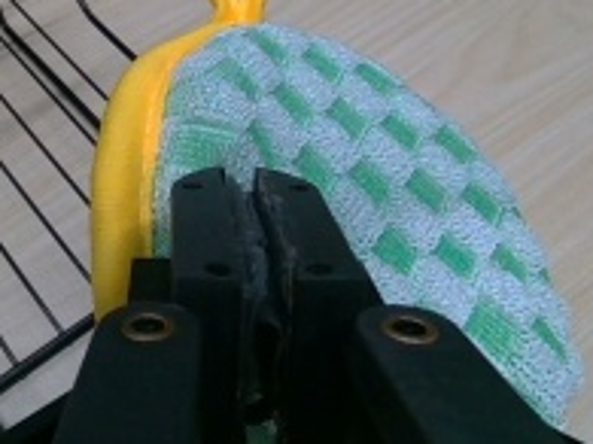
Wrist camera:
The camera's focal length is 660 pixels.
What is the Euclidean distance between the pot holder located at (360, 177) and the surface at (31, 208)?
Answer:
About 17.6 cm.
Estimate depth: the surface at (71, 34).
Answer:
About 33.0 cm.
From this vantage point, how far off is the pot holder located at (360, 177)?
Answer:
About 14.9 cm.
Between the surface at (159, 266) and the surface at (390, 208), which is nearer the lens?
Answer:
The surface at (159, 266).
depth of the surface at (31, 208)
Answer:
About 27.1 cm.
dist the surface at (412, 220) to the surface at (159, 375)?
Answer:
About 9.1 cm.
